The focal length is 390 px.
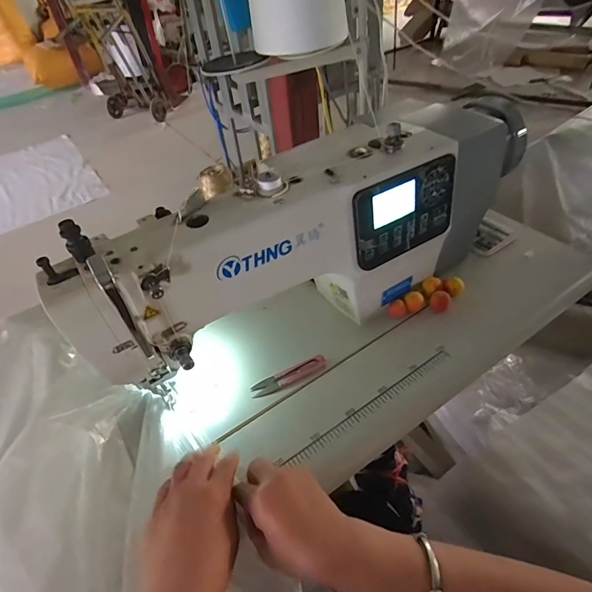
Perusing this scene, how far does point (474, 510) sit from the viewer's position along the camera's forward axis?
666 mm

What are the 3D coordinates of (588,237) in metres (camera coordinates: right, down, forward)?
(0.963, -0.192, 1.297)

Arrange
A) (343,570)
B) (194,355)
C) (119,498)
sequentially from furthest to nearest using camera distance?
(194,355)
(119,498)
(343,570)

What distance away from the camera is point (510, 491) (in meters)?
0.645

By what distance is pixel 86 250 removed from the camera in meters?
0.354

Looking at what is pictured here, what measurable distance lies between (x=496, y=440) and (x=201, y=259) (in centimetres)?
63.4

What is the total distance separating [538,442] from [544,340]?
0.402 metres

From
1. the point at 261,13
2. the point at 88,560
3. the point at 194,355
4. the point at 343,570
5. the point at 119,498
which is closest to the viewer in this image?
the point at 343,570

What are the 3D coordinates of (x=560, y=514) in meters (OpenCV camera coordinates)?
(0.408, 0.337, 0.608)

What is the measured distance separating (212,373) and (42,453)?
20.2 cm

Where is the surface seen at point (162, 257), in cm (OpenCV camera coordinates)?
(-11.9, -3.4, 35.1)

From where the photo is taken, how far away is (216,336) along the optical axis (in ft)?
1.847

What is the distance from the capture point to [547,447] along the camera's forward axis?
0.703 meters

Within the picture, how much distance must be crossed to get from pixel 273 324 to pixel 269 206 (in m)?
0.219

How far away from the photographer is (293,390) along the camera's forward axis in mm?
495

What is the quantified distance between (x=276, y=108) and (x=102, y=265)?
92.4 cm

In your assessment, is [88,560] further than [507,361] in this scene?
No

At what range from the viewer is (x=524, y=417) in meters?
0.747

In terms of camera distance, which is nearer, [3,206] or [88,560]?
[88,560]

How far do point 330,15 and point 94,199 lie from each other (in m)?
2.028

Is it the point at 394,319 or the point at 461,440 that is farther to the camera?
the point at 461,440

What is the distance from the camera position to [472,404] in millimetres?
1002

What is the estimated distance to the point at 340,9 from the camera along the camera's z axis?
2.061ft
